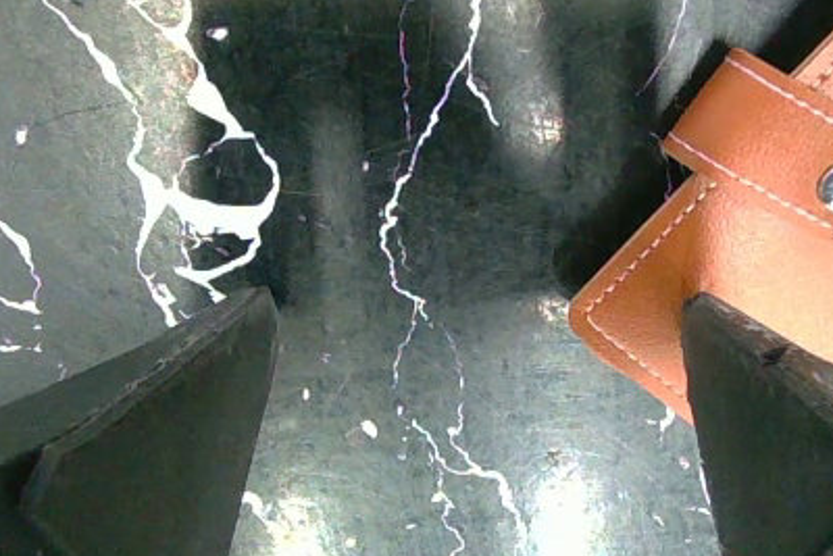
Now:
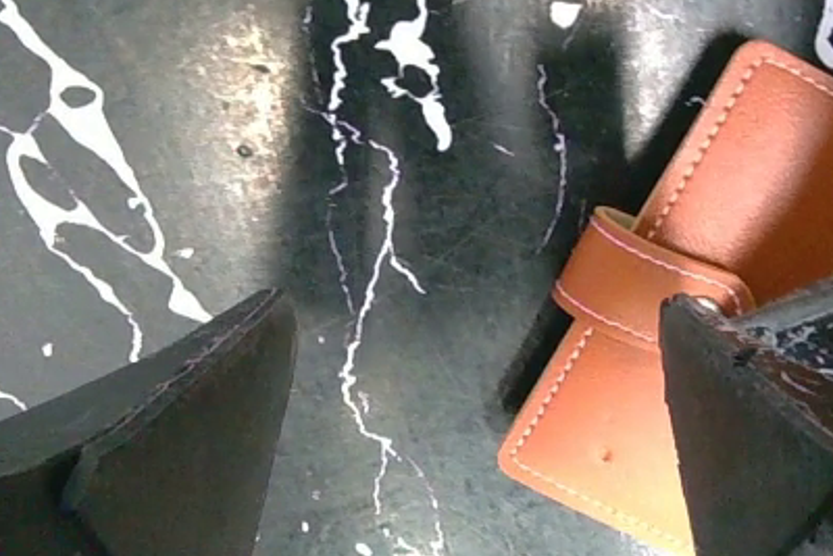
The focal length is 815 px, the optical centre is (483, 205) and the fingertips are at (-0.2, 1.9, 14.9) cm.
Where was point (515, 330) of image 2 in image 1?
[593, 185]
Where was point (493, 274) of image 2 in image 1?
[582, 114]
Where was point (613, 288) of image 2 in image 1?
[747, 140]
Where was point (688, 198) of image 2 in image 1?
out of view
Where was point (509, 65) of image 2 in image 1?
out of view
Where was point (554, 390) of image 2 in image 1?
[644, 257]
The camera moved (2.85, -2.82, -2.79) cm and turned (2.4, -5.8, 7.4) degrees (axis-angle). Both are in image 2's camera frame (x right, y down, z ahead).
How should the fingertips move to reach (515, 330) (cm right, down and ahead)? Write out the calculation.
In image 1: (593, 185)
Lens distortion: small
With the camera's turn undone = (593, 185) rotated by (-2.4, 5.8, -7.4) degrees = (677, 199)
Parallax in x = 677 − 515 = 162 px
Pixels from centre = 677 − 483 = 194 px
Depth = (focal length × move right − pixels from centre × move ahead) ÷ parallax = (815 × 2.85 − 194 × (-2.79)) ÷ 162 = (2322.75 − (-541.26)) ÷ 162 = 2864.01 ÷ 162 = 17.7 cm
Right of the camera = (x − centre x) × depth ÷ focal length = (515 − 483) × 17.7 ÷ 815 = 0.7 cm
Down from the camera = (y − centre y) × depth ÷ focal length = (330 − 205) × 17.7 ÷ 815 = 2.7 cm
Offset = (right, down, depth) − fingertips = (0.7, 2.7, 17.7) − (-0.2, 1.9, 14.9) = (0.9, 0.8, 2.8) cm
Would the fingertips close on that exact spot? no
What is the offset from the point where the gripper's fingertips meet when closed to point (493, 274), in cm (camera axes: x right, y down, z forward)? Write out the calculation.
In image 1: (582, 114)
Lens distortion: small
With the camera's turn undone = (582, 114) rotated by (-2.4, 5.8, -7.4) degrees = (656, 130)
Parallax in x = 656 − 493 = 163 px
Pixels from centre = 656 − 483 = 173 px
Depth = (focal length × move right − pixels from centre × move ahead) ÷ parallax = (815 × 2.85 − 173 × (-2.79)) ÷ 163 = (2322.75 − (-482.67)) ÷ 163 = 2805.42 ÷ 163 = 17.2 cm
Right of the camera = (x − centre x) × depth ÷ focal length = (493 − 483) × 17.2 ÷ 815 = 0.2 cm
Down from the camera = (y − centre y) × depth ÷ focal length = (274 − 205) × 17.2 ÷ 815 = 1.5 cm
Offset = (right, down, depth) − fingertips = (0.2, 1.5, 17.2) − (-0.2, 1.9, 14.9) = (0.4, -0.4, 2.3) cm
Would the fingertips close on that exact spot? no
